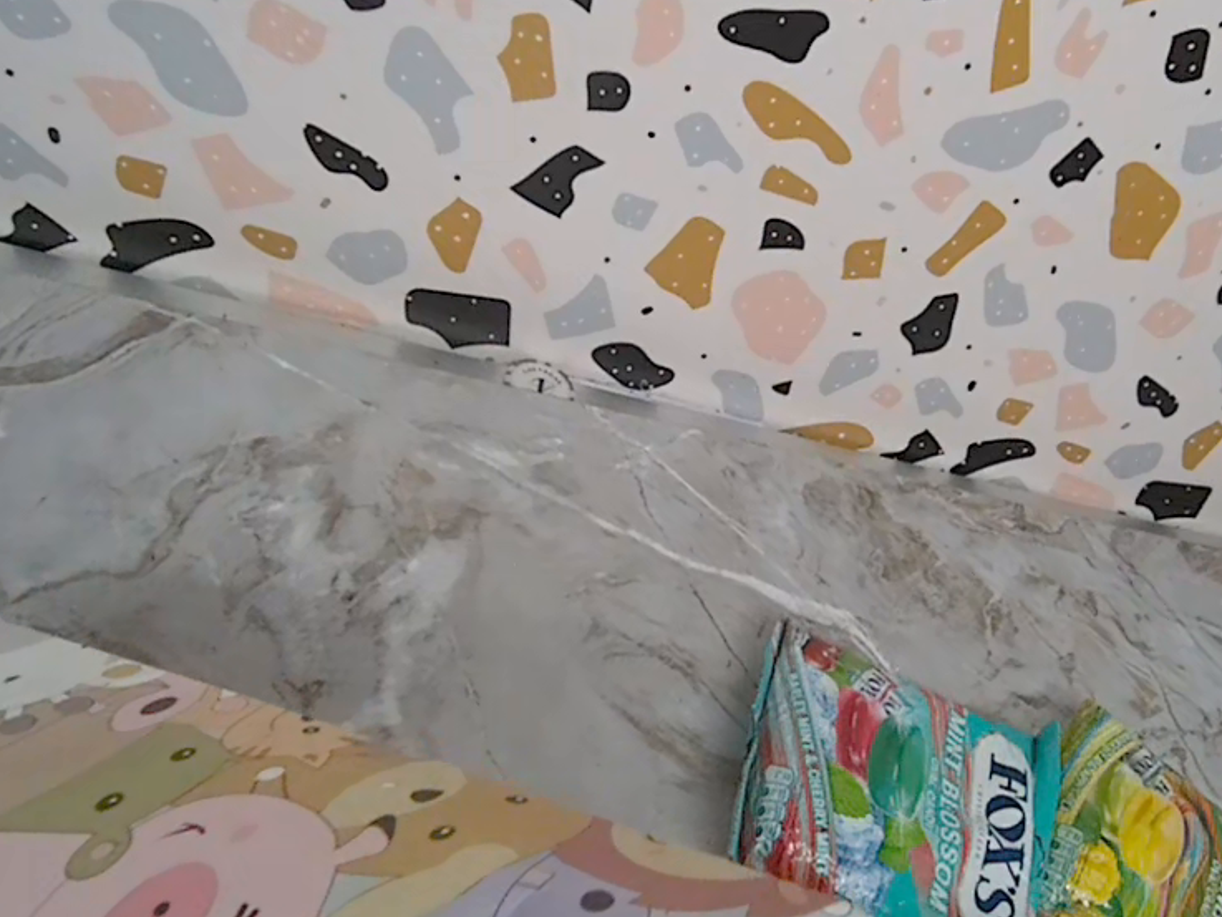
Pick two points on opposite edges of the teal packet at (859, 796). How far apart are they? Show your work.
True size: about 14.2 cm
Opposite edges: (752, 748), (1039, 877)
Size in pixels = sqrt((1039 - 752)^2 + (877 - 748)^2) = 315 px
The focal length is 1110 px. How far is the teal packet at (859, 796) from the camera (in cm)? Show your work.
Distance = focal length * true size / size in pixels = 1110 * 14.2 / 315 = 50.0 cm
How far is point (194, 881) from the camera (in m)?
0.21
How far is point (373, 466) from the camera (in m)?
0.52
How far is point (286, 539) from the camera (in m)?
0.48
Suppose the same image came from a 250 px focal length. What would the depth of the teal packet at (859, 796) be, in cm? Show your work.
Distance = focal length * true size / size in pixels = 250 * 14.2 / 315 = 11.3 cm
